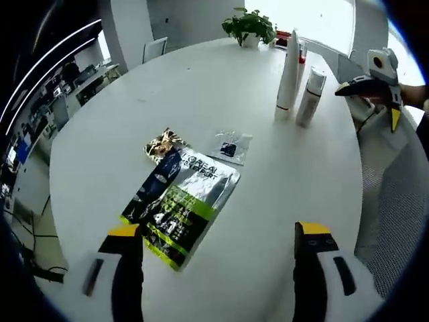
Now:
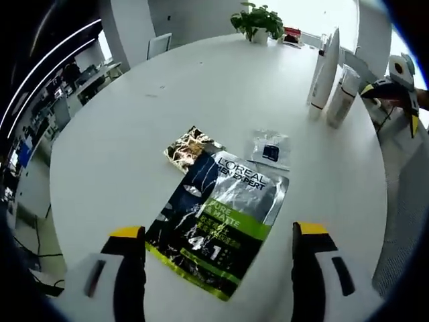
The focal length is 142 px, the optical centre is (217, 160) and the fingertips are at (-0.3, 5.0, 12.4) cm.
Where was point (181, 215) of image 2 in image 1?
[151, 197]
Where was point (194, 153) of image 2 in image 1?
[165, 150]
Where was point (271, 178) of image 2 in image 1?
[224, 170]
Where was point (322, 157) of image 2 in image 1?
[281, 154]
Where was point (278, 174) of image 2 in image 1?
[231, 167]
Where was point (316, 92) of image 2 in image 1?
[279, 94]
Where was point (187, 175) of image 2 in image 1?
[158, 166]
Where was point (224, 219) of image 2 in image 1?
[181, 201]
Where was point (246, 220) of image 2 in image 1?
[198, 203]
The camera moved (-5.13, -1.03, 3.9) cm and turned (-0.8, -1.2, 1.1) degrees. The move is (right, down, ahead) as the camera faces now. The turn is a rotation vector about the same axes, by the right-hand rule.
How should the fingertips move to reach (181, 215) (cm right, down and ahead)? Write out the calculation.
In image 1: (151, 197)
Lens distortion: too large to triangulate
Depth: about 14.8 cm
Right of the camera: about -4.1 cm
Down from the camera: about 6.2 cm
From the fingertips = (right, down, depth) - fingertips = (-4.1, 6.2, 14.8) - (-0.3, 5.0, 12.4) = (-3.8, 1.2, 2.4) cm
Between the fingers? no
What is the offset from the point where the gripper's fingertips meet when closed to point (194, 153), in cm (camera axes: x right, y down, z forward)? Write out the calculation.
In image 1: (165, 150)
Lens distortion: too large to triangulate
Depth: about 19.1 cm
Right of the camera = (x - centre x) * depth / focal length = (194 - 217) * 19.1 / 142 = -3.1 cm
Down from the camera = (y - centre y) * depth / focal length = (153 - 160) * 19.1 / 142 = -0.9 cm
From the fingertips = (right, down, depth) - fingertips = (-3.1, -0.9, 19.1) - (-0.3, 5.0, 12.4) = (-2.8, -5.9, 6.7) cm
Between the fingers? no
